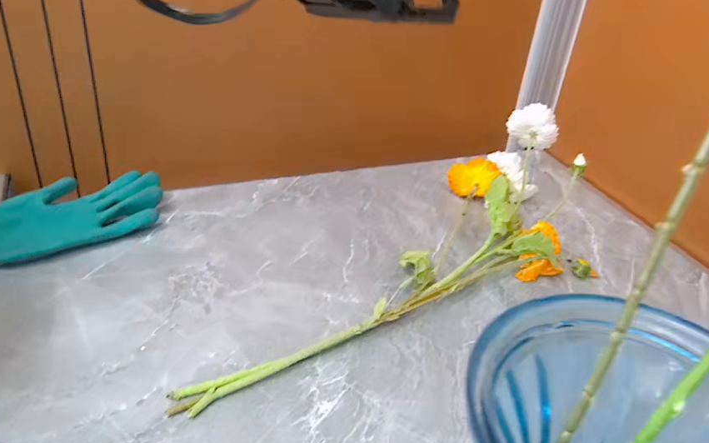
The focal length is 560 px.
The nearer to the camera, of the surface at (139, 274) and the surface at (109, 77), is the surface at (139, 274).
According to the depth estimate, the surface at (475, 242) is 63.1cm from the camera.
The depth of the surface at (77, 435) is 38.2cm.
